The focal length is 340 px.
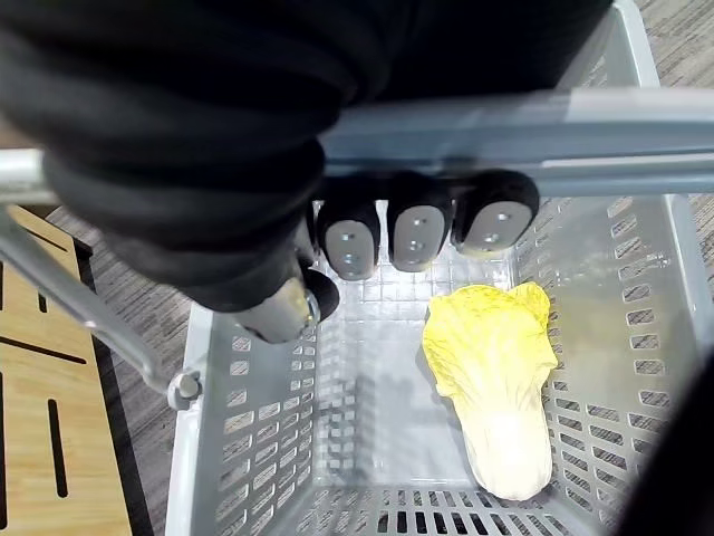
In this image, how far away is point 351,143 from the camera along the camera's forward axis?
0.072 meters

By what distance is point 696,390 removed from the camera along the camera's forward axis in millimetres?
122

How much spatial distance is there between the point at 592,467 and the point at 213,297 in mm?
237

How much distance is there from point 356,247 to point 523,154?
1.72 inches

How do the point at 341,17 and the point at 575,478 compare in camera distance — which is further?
the point at 575,478

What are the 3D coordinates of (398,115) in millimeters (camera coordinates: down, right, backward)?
(-33, 10, -67)

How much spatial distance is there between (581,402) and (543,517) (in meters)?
0.081

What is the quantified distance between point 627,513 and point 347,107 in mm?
214

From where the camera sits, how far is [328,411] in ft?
0.990

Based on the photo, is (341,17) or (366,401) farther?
(366,401)

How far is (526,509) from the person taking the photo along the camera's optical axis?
0.232 metres

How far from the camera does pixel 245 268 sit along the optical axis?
60 mm

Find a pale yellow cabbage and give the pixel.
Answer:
(495, 381)

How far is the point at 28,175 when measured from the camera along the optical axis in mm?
77

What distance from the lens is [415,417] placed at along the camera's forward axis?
0.297m

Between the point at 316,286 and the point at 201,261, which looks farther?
the point at 316,286

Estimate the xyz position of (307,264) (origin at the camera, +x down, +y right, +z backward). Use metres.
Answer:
(-0.005, -0.011, -0.092)

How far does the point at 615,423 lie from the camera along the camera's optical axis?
172 mm
